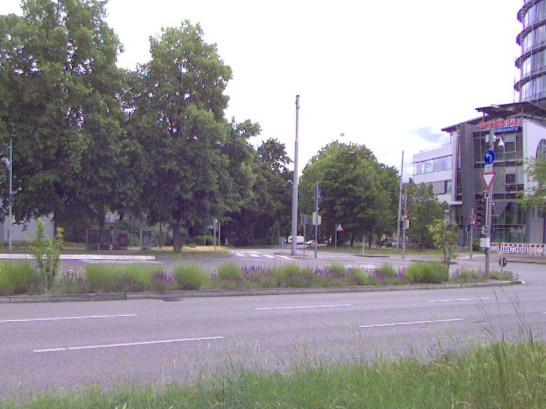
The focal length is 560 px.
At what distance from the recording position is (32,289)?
521 inches

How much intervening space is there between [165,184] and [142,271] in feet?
65.2

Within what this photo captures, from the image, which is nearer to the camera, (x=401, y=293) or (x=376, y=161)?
(x=401, y=293)

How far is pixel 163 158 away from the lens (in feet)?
113

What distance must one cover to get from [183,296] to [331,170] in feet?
168

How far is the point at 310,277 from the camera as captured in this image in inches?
741

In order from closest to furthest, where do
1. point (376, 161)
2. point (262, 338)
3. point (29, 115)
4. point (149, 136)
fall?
1. point (262, 338)
2. point (29, 115)
3. point (149, 136)
4. point (376, 161)

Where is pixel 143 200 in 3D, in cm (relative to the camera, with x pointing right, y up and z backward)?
(-919, 29, -3895)

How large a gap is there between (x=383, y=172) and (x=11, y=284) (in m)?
59.0

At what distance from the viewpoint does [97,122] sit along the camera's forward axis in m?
30.7

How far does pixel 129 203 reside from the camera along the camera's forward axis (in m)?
34.4

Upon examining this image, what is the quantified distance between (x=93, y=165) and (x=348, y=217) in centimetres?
4340

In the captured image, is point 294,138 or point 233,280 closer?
point 233,280

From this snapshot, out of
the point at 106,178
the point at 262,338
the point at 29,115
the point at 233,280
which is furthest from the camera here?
the point at 106,178

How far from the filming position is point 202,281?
16.6m

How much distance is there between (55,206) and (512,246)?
45642 mm

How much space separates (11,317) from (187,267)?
7.03 metres

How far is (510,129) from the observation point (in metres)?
70.3

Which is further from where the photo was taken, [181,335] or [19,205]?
[19,205]

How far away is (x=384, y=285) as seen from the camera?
2014 cm

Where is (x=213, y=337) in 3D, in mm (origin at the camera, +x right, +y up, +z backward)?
(-890, -1922, -8288)

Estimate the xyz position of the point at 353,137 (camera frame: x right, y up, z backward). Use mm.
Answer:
(10594, 8619, -79877)

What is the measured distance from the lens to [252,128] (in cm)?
3697
